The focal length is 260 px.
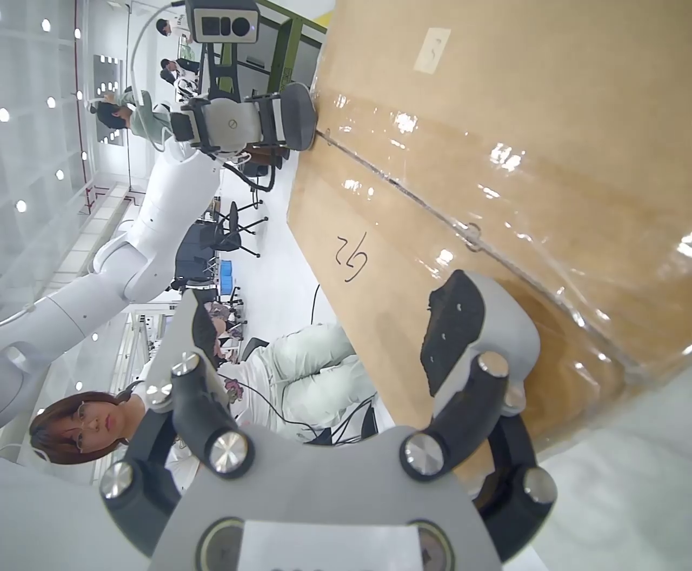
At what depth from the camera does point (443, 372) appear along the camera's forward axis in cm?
8.5

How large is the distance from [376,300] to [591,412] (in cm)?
12.2

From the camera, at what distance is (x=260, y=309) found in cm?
320.2

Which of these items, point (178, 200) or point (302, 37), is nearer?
point (178, 200)

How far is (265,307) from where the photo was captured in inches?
119.80

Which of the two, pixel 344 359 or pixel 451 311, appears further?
pixel 344 359

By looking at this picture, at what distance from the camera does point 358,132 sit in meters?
0.19

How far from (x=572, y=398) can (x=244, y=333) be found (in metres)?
4.24

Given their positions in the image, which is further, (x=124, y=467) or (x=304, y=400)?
(x=304, y=400)

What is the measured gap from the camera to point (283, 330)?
2.47m

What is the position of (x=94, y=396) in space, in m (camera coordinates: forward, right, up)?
(0.711, -0.700, -0.357)

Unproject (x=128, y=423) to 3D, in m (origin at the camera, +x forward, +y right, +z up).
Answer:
(0.752, -0.629, -0.455)

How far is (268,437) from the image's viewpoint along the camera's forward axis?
6.0 cm

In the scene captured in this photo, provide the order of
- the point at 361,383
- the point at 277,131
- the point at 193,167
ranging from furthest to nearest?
the point at 361,383 > the point at 193,167 > the point at 277,131

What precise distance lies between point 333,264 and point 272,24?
169.4cm

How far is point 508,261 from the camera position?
102 mm

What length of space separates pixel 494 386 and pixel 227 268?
4385 millimetres

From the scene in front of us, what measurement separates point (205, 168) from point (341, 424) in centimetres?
80.1

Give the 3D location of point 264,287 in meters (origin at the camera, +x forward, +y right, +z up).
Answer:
(3.096, -0.844, -0.156)

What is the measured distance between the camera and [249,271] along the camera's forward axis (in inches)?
143.88

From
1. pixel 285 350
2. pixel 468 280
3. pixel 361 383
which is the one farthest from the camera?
pixel 285 350

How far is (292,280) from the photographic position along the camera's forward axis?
233.1cm

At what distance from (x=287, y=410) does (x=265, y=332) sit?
7.361 ft
